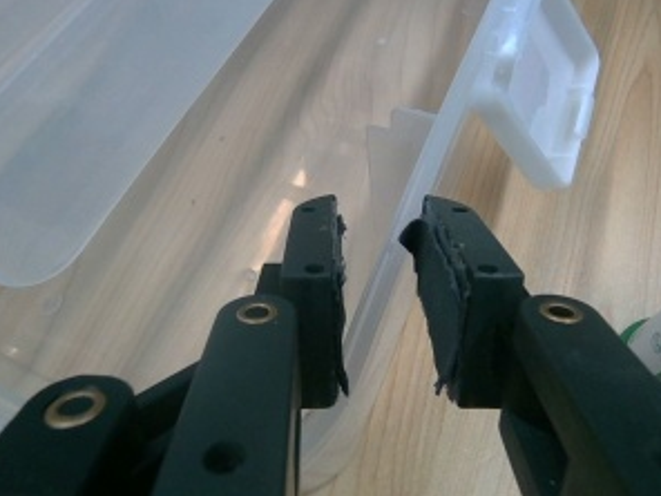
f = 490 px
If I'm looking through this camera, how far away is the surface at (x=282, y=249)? 222 millimeters from the camera.
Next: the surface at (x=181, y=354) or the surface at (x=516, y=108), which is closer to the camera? I'd say the surface at (x=516, y=108).
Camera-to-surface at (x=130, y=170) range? Somewhere near 254 millimeters.
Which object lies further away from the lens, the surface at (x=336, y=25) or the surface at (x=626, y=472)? It would be the surface at (x=336, y=25).
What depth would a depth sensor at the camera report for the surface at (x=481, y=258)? Roughly 83 millimeters from the viewpoint.
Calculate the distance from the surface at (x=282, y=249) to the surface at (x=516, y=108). Looks like 118 millimeters.
